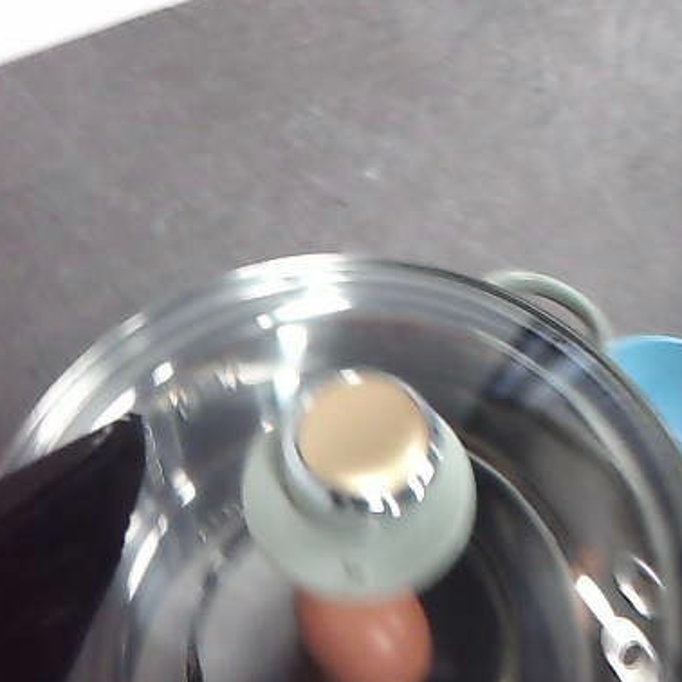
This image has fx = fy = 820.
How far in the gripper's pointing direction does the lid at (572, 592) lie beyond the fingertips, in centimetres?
14.1
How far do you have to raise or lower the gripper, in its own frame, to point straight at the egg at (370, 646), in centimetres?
17.0 down
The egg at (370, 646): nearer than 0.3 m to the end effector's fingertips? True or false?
true
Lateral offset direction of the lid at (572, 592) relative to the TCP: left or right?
right
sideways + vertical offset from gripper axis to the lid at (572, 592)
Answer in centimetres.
5.9 right, 15.9 down
